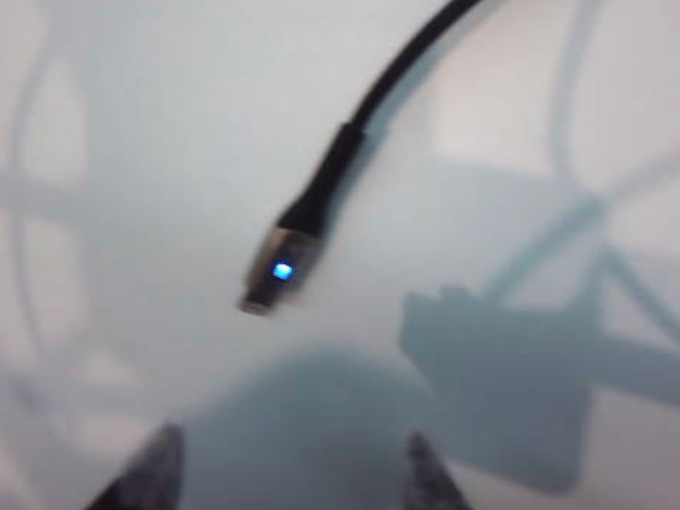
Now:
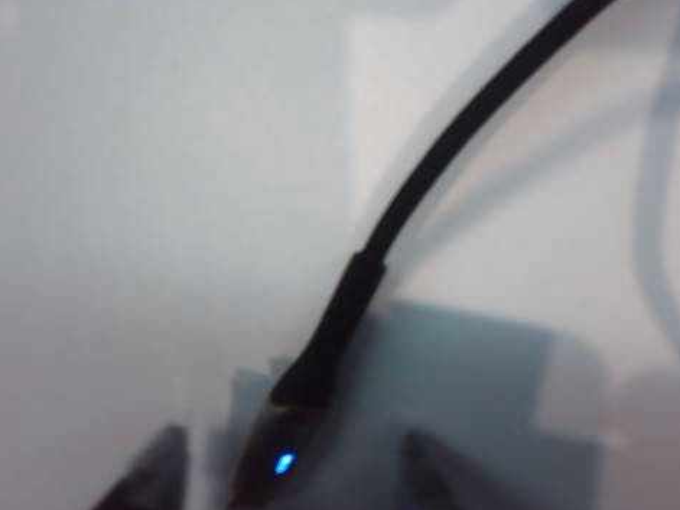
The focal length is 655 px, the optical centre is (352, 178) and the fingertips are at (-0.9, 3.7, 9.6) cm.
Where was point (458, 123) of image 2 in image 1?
[422, 34]
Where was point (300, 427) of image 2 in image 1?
[296, 246]
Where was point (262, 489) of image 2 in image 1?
[267, 291]
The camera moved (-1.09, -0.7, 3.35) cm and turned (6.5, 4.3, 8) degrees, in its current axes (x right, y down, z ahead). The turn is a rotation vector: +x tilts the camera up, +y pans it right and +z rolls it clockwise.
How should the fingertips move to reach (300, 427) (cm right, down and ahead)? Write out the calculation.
Same point in image 1: (296, 246)
Lens distortion: small
Without the rotation = (296, 246) rotated by (-6.5, -4.3, -8) degrees = (260, 334)
Shift in y = 334 - 427 = -93 px
Pixels from centre = 334 - 178 = 156 px
Depth = (focal length × move down - pixels from centre × move ahead) / shift = (655 × (-0.7) - 156 × 3.35) / (-93) = (-458.5 - 522.6) / (-93) = -981.1 / (-93) = 10.5 cm
Right of the camera = (x - centre x) × depth / focal length = (300 - 352) × 10.5 / 655 = -0.8 cm
Down from the camera = (y - centre y) × depth / focal length = (427 - 178) × 10.5 / 655 = 4.0 cm
From the fingertips = (right, down, depth) - fingertips = (-0.8, 4.0, 10.5) - (-0.9, 3.7, 9.6) = (0.1, 0.3, 0.9) cm
If I closed now, would that point be between the fingertips? maybe
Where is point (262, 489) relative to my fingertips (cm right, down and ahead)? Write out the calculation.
Same point in image 1: (267, 291)
Lens distortion: small
Without the rotation = (267, 291) rotated by (-6.5, -4.3, -8) degrees = (236, 386)
Shift in y = 386 - 489 = -103 px
Pixels from centre = 386 - 178 = 208 px
Depth = (focal length × move down - pixels from centre × move ahead) / shift = (655 × (-0.7) - 208 × 3.35) / (-103) = (-458.5 - 696.8) / (-103) = -1155.3 / (-103) = 11.2 cm
Right of the camera = (x - centre x) × depth / focal length = (262 - 352) × 11.2 / 655 = -1.5 cm
Down from the camera = (y - centre y) × depth / focal length = (489 - 178) × 11.2 / 655 = 5.3 cm
From the fingertips = (right, down, depth) - fingertips = (-1.5, 5.3, 11.2) - (-0.9, 3.7, 9.6) = (-0.6, 1.6, 1.6) cm
If I closed now, would that point be between the fingertips? no
